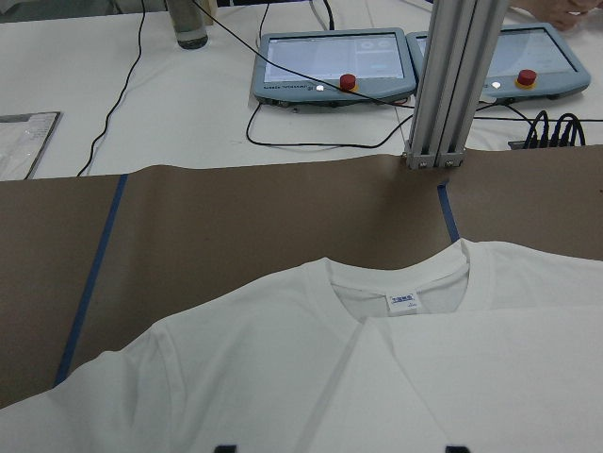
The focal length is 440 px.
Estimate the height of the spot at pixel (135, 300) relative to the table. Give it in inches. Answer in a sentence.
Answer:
Relative to the table, the height of the spot at pixel (135, 300) is 0.0 inches.
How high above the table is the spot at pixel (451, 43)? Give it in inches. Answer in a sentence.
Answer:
Relative to the table, the height of the spot at pixel (451, 43) is 6.5 inches.
